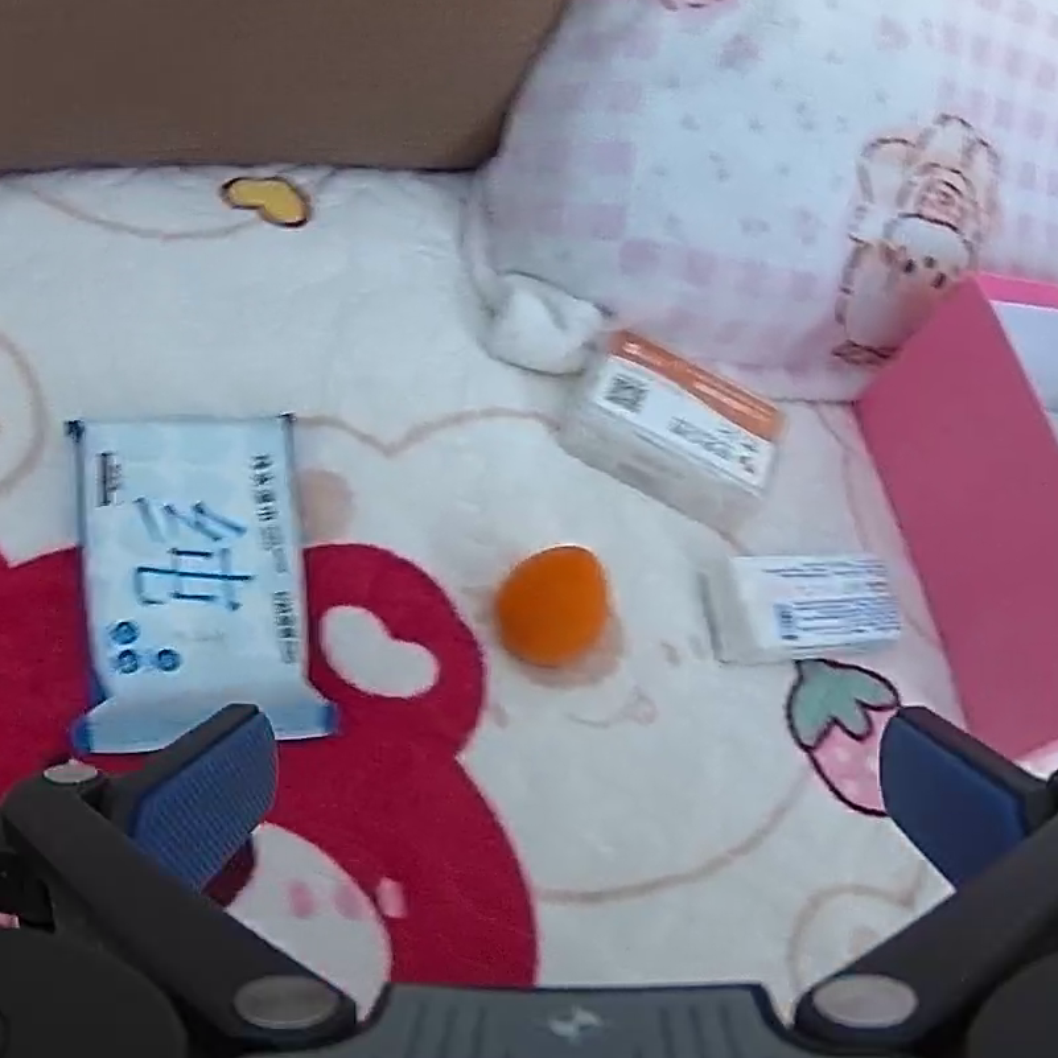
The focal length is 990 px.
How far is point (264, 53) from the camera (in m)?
0.361
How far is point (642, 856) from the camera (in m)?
0.333
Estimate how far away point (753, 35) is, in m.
0.390
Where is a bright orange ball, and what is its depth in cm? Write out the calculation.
Location: (556, 597)
Edge pixels: (495, 606), (609, 606)
Apparent size = 609 - 495 = 114 px
Physical size ≈ 4.0 cm
Distance from the camera = focal length × physical size / apparent size = 990 × 4.0 / 114 = 34.7 cm
